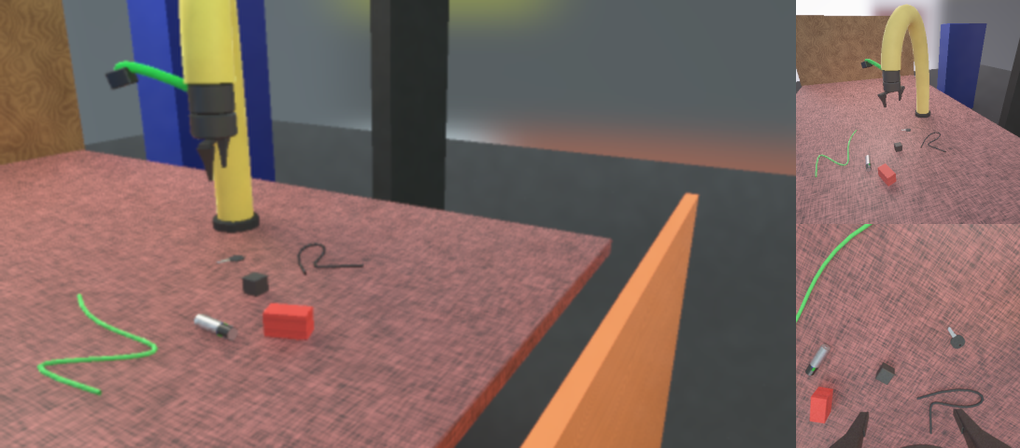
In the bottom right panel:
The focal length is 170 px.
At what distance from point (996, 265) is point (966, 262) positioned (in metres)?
0.050

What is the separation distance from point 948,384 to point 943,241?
0.264 m

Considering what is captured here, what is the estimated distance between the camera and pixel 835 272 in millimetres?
272

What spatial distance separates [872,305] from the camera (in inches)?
11.50

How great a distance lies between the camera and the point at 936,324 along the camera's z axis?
1.016 ft

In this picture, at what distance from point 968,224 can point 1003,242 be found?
63 millimetres

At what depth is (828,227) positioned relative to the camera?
253 mm

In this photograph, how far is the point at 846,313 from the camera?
293 millimetres

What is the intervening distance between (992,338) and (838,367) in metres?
0.302

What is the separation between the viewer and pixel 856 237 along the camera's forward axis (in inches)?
10.22

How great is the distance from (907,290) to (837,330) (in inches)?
5.81

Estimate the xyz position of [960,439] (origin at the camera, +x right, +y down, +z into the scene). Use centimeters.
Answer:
(12.0, 23.7, 39.3)

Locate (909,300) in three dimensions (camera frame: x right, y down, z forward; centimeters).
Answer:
(0.1, -6.2, 29.4)

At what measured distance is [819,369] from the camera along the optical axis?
32.1 cm

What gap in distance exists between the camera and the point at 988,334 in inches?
12.66

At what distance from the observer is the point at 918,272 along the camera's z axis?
0.281 m

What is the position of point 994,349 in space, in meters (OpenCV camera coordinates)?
(0.166, 0.027, 0.332)
